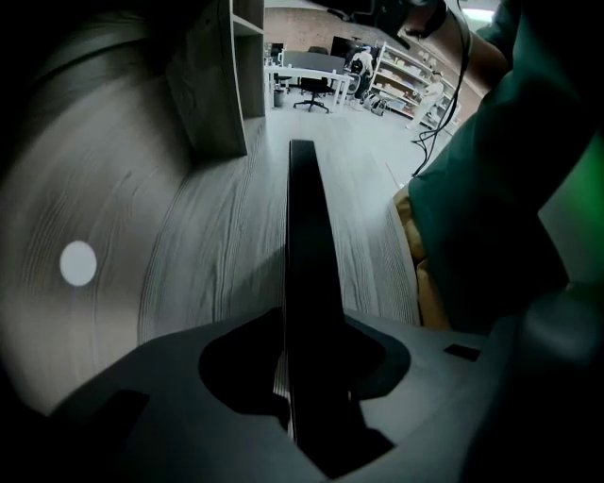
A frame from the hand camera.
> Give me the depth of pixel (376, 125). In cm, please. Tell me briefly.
Close to 166 cm.
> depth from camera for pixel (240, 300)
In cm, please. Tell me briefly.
16 cm, roughly.
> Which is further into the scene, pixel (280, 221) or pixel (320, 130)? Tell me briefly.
Pixel (320, 130) is deeper.
